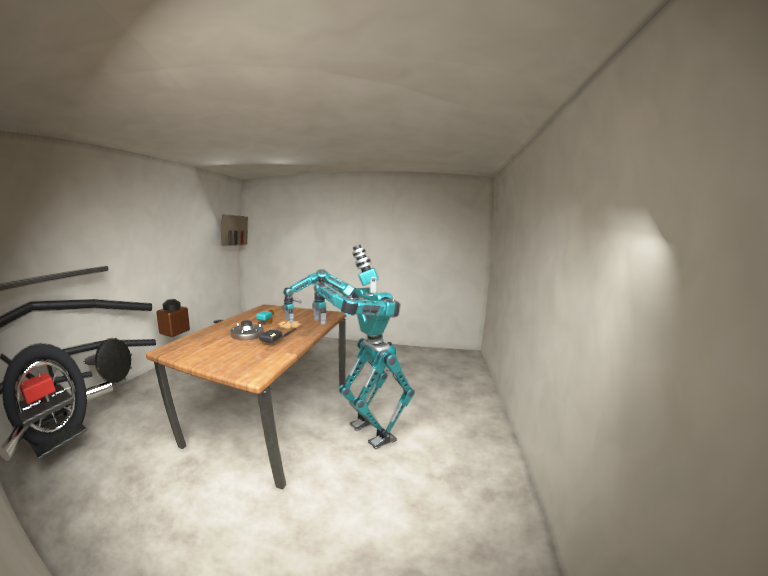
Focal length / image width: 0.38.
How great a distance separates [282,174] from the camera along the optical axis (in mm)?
4083

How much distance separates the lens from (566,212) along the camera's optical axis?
5.079ft

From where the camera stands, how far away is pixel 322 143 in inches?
105.96

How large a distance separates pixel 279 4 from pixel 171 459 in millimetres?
2710

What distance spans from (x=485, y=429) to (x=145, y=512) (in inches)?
102.30

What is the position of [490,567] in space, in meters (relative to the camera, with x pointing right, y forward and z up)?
(0.535, 0.917, -1.405)

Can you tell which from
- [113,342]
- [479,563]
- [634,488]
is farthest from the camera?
[113,342]

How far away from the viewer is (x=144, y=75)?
0.945 m

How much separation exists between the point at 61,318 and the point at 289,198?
3504 mm

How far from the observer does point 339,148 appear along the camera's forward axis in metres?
2.873

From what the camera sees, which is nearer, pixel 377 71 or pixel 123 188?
pixel 377 71

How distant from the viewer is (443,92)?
154.3 centimetres

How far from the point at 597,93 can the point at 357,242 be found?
3495 millimetres

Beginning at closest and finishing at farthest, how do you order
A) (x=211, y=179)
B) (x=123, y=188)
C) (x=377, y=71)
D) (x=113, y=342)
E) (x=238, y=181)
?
(x=377, y=71)
(x=113, y=342)
(x=123, y=188)
(x=211, y=179)
(x=238, y=181)

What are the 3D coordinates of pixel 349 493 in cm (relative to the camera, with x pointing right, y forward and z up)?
(-21.4, 149.7, -127.7)

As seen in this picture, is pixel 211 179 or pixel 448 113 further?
pixel 211 179

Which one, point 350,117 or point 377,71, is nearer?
point 377,71

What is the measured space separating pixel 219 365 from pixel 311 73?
176.0 cm

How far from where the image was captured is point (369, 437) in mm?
2102

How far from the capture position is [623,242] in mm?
961

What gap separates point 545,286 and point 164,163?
413.6 centimetres

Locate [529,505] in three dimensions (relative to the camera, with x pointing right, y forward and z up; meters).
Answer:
(0.908, 1.308, -1.357)

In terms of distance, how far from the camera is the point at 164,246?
2.828 meters
